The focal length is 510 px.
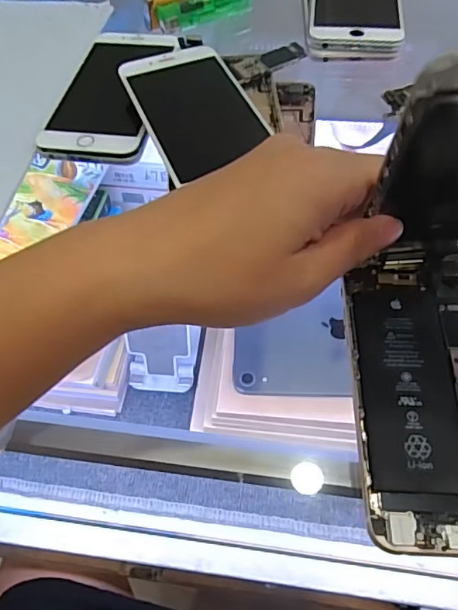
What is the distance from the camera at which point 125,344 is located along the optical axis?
508 mm

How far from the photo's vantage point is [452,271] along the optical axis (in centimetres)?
25.4

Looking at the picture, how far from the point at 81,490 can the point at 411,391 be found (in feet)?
1.175

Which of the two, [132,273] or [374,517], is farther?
[374,517]

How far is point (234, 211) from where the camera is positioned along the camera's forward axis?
16.9 centimetres

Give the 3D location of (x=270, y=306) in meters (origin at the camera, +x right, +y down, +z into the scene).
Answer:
(0.015, 0.001, 0.179)

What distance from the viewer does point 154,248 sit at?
16.7cm

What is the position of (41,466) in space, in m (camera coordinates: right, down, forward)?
(-0.181, 0.156, 0.479)

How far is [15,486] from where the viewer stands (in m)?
0.469

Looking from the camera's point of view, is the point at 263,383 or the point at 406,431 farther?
the point at 263,383

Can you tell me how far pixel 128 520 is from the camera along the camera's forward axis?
0.454 m

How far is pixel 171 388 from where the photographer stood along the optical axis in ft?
1.711

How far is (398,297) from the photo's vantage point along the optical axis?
246 millimetres

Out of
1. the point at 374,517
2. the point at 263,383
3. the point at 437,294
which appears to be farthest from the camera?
the point at 263,383

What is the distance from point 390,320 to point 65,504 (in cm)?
36.5

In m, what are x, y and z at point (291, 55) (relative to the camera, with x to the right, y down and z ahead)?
(0.041, -0.161, 0.342)

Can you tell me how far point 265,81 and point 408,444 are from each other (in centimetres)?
24.2

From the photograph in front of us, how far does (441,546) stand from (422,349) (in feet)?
0.274

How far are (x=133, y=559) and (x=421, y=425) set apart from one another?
33.6 centimetres

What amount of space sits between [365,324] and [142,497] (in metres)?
0.317

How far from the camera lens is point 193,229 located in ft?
0.555

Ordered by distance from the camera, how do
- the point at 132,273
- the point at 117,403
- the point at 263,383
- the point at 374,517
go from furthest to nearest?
the point at 117,403, the point at 263,383, the point at 374,517, the point at 132,273
